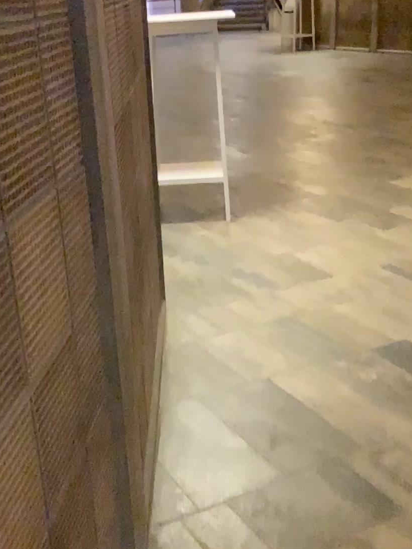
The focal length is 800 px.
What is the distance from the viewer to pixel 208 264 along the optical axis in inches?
165

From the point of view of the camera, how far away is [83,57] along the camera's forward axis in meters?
1.47

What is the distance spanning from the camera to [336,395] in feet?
9.19

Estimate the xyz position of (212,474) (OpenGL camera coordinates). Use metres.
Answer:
(0.02, -0.60, -2.36)

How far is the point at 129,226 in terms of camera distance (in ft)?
9.11

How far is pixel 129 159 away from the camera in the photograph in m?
2.88

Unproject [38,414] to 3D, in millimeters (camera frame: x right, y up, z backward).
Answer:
(-265, -222, -1247)

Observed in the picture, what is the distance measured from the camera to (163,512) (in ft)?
7.21

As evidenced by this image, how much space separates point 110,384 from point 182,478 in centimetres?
75

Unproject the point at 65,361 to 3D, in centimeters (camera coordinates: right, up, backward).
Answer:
(-25, -16, -141)

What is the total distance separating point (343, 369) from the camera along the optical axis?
2.99 metres

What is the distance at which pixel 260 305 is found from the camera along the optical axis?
3.62 m

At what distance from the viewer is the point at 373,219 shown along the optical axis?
15.6 feet
